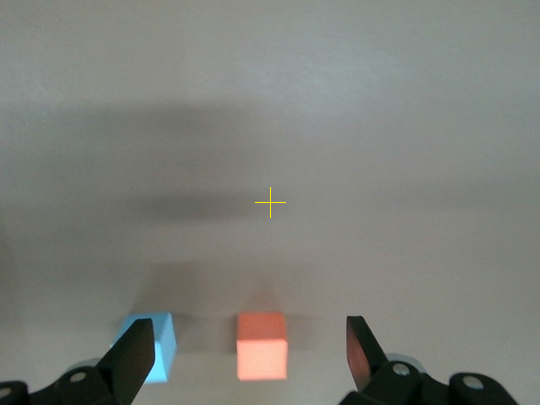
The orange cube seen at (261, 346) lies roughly 270 millimeters from the fingertips.
